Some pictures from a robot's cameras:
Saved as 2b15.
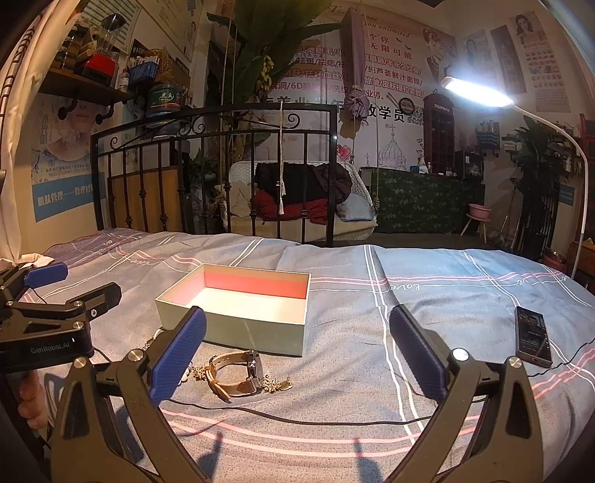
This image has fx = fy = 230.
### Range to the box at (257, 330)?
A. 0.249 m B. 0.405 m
A

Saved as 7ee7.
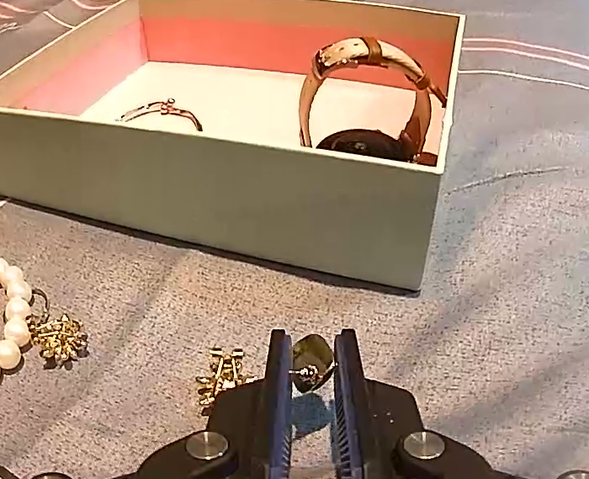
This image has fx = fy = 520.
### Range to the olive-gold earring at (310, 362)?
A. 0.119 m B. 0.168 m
A

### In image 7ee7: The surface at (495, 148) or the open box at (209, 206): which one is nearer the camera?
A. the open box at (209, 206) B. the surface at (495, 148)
A

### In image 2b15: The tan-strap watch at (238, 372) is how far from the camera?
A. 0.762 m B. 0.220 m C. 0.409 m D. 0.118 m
B

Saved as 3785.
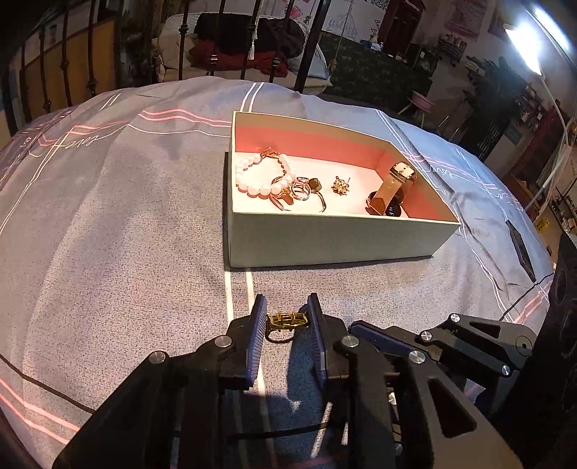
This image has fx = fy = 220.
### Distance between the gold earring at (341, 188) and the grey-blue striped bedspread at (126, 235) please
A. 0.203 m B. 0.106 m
A

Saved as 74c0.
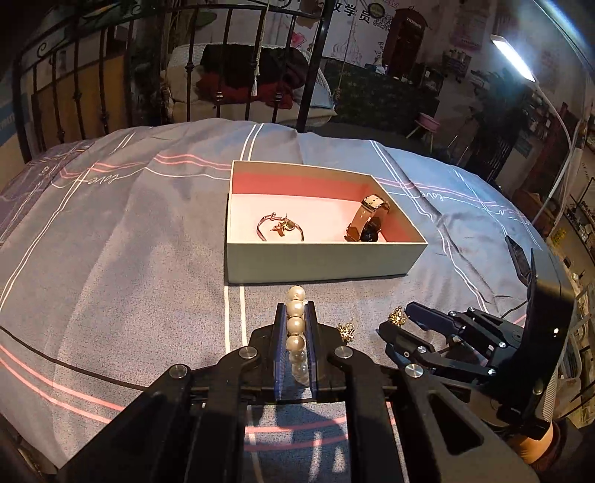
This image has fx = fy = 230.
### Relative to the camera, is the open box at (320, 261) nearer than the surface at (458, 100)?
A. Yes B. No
A

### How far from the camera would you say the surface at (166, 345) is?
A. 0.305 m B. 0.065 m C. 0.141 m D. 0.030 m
C

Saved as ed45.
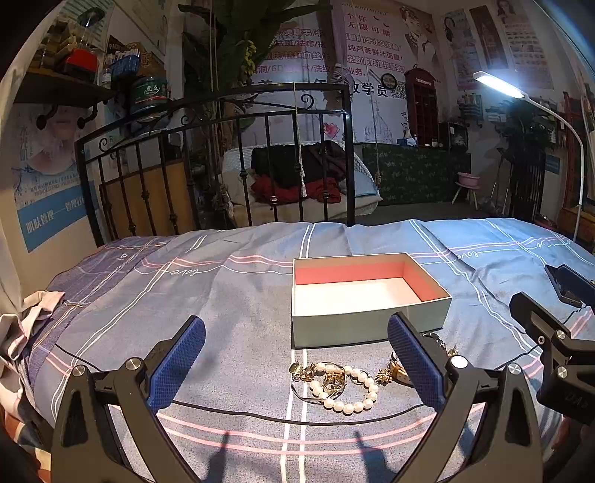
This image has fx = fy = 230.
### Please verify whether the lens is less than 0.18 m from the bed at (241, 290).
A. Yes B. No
B

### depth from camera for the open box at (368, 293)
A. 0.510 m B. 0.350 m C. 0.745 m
B

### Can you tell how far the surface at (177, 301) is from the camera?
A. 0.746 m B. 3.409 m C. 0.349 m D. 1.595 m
C

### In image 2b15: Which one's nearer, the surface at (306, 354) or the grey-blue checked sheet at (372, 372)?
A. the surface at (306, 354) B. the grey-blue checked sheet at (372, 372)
B

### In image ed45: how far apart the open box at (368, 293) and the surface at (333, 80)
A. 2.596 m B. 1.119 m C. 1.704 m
A

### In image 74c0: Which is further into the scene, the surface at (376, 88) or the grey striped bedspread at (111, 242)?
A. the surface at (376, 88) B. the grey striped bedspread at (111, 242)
A

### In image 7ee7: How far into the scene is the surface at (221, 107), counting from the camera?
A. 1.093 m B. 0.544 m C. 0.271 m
C

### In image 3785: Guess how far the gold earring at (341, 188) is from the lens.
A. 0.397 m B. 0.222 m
B

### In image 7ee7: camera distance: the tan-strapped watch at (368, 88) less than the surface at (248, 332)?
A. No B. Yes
A

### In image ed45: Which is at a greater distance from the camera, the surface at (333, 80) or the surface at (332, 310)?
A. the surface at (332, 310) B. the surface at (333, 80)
B

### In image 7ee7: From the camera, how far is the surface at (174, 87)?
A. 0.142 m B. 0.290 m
B

